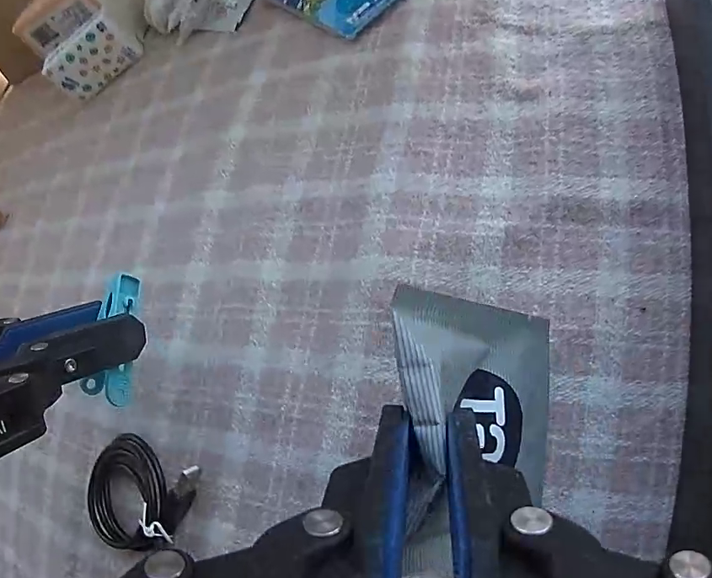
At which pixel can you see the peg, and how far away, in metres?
(120, 305), 0.200 metres

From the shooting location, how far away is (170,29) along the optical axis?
0.331 meters

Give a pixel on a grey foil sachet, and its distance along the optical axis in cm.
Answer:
(477, 355), 12.9 cm

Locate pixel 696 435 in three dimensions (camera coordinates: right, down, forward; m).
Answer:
(0.098, 0.044, 0.123)

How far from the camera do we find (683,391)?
0.481 feet

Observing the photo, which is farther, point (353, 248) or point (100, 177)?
point (100, 177)

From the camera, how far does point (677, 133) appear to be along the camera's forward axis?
173mm

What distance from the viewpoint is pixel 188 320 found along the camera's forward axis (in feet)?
0.799

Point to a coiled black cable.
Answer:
(131,492)

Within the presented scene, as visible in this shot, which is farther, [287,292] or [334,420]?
[287,292]

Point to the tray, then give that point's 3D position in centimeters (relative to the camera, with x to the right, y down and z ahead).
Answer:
[709,195], at (10.7, -2.9, 13.0)

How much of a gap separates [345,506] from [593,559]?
0.044 meters

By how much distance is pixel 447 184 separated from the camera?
20.9cm

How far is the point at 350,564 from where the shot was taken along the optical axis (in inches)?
2.87

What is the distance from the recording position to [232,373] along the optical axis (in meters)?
0.223

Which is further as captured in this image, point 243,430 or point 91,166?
point 91,166

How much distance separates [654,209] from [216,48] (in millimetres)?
286

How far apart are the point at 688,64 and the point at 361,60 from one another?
163 millimetres

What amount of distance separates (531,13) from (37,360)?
26.0 cm

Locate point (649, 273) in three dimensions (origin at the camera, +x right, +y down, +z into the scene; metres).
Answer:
(0.104, -0.005, 0.164)

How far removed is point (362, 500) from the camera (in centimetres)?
8.8
